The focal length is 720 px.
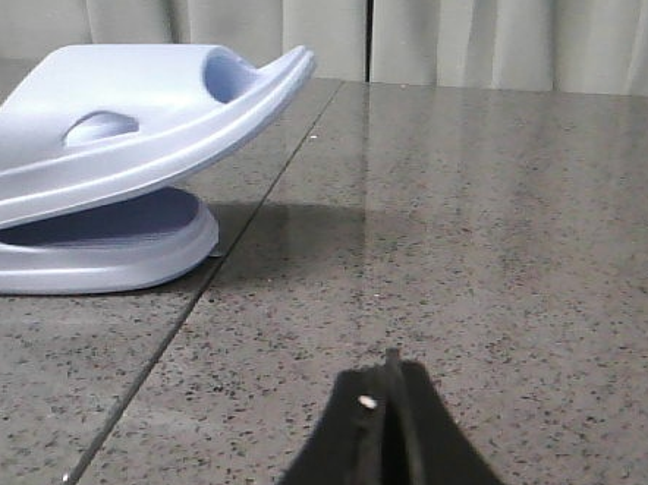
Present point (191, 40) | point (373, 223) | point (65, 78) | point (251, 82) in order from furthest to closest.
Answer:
1. point (191, 40)
2. point (373, 223)
3. point (251, 82)
4. point (65, 78)

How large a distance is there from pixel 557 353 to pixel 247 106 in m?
0.17

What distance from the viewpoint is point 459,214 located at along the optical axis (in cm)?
42.8

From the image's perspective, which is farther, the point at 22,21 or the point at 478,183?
the point at 22,21

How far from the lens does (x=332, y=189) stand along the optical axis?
0.47 meters

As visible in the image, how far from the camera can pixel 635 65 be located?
690mm

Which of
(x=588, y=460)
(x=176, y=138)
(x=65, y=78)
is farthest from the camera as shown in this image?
(x=65, y=78)

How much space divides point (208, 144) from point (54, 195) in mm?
70

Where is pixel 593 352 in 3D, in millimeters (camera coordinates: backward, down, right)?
(-296, 46, 112)

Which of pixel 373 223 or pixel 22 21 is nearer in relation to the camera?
pixel 373 223

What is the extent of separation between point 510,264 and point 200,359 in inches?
6.62

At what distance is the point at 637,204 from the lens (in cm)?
44.7

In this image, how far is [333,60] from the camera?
2.429ft

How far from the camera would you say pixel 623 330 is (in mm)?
312

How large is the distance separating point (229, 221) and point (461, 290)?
0.15 m

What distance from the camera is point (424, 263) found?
1.219 feet

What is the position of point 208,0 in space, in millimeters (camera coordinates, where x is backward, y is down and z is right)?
(-737, -245, -116)

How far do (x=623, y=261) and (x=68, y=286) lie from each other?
27.7 centimetres

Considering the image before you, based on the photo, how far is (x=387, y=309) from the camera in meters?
0.33

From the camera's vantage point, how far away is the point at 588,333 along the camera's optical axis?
0.31 m

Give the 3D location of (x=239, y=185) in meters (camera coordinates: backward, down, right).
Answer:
(-0.472, -0.037, -0.055)

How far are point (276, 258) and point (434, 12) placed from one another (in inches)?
16.95

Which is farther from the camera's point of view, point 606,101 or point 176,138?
point 606,101
